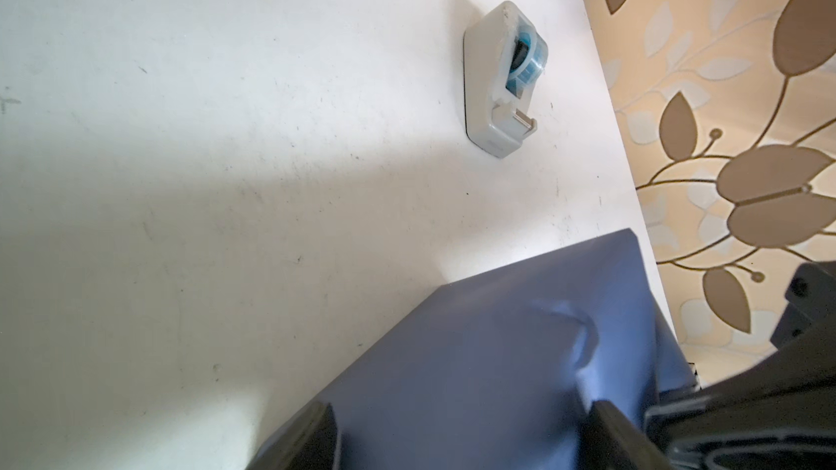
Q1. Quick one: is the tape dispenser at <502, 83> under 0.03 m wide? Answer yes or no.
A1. no

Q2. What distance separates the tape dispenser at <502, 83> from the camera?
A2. Its depth is about 0.277 m.

